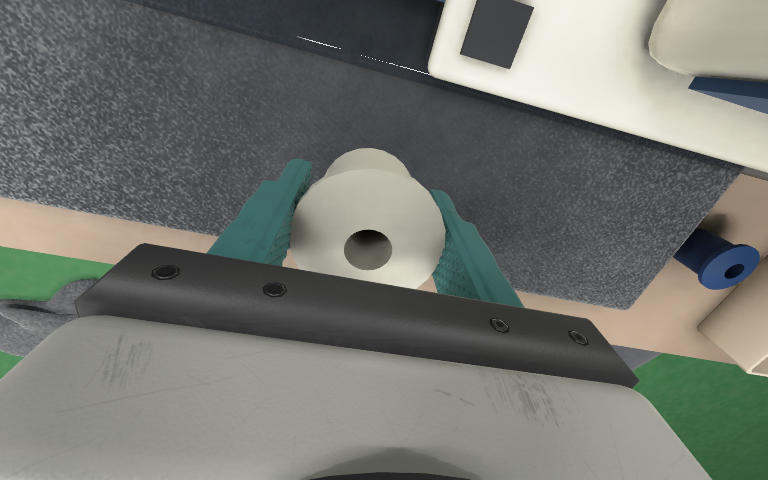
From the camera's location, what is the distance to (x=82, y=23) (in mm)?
317

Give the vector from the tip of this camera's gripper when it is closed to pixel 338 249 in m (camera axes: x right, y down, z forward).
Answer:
(-0.010, 0.029, -0.049)

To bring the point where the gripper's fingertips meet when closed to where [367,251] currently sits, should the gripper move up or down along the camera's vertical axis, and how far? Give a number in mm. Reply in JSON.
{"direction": "down", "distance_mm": 30}

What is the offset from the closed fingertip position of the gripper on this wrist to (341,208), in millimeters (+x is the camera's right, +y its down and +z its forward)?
(-8, 13, -56)

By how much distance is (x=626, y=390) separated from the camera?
67 mm

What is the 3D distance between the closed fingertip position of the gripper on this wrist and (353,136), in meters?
0.222

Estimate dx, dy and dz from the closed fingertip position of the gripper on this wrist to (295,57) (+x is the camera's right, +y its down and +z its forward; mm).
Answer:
(-83, -164, 156)

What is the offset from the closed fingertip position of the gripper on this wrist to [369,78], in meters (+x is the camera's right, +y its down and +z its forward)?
(-0.007, -0.148, 0.169)

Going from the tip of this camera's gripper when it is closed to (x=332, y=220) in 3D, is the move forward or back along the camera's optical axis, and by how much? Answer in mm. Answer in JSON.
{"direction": "back", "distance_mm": 54}

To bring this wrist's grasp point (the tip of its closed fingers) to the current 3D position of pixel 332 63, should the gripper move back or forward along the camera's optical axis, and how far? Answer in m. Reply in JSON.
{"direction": "forward", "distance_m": 0.160}

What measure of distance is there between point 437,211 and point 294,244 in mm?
61

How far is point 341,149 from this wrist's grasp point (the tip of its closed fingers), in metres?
0.226

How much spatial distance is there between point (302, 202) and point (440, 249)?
61mm

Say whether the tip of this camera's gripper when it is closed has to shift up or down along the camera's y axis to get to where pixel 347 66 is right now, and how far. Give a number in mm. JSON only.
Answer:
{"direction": "up", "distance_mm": 158}

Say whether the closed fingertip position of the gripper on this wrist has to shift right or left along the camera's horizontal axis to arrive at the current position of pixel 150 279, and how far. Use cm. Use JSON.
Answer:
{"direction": "left", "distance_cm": 3.5}

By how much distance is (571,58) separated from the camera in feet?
1.048

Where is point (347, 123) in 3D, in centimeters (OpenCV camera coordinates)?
(-4.2, -13.3, 37.5)

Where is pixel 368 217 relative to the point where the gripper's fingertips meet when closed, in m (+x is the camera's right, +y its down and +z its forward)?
(0.003, 0.016, -0.055)

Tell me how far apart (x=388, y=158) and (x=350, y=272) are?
63 millimetres

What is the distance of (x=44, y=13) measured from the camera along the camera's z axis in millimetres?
312
